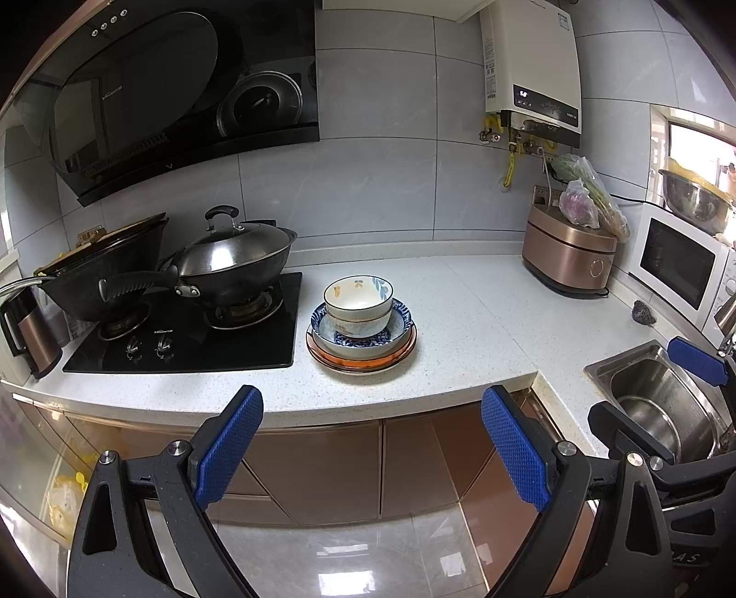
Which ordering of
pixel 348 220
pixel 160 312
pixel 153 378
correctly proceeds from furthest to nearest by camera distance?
pixel 348 220 → pixel 160 312 → pixel 153 378

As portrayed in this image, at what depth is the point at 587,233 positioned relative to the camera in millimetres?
600

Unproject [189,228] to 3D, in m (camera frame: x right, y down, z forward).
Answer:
(-0.587, -0.269, 0.780)

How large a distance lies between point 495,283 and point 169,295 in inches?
40.05

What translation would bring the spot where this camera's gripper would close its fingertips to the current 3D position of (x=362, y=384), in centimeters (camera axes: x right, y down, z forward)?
(-0.9, 9.1, 34.2)

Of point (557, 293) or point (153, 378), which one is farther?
point (557, 293)

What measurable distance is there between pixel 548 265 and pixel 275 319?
778 mm

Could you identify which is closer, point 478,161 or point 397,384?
point 397,384

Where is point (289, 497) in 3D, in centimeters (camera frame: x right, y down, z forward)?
(-22.1, 52.6, 65.4)

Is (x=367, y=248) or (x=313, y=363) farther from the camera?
(x=367, y=248)

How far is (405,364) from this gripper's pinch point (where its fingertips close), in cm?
39.2

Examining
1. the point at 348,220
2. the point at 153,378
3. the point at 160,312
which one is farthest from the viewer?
the point at 348,220

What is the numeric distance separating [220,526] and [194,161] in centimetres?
134.5

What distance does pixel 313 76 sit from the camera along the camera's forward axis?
1.789 feet

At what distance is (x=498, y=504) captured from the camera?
61.2 centimetres

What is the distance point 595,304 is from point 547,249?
238 mm

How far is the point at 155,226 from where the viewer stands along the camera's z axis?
0.58 m

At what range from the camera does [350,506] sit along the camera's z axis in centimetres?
73.9

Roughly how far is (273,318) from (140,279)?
1.133ft

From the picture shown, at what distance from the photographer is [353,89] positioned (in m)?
0.65

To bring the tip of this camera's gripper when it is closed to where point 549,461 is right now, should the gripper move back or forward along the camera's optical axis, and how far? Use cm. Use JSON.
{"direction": "back", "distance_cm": 7.2}

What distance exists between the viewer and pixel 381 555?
2.560 ft

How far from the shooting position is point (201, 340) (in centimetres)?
57.3

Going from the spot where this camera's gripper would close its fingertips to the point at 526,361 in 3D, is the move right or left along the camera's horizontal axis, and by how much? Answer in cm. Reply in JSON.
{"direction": "right", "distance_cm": 31.6}

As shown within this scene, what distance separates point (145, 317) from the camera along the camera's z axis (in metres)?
0.64

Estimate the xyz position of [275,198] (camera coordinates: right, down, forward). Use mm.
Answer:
(-282, -343, 793)

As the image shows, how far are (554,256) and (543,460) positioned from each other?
834 millimetres
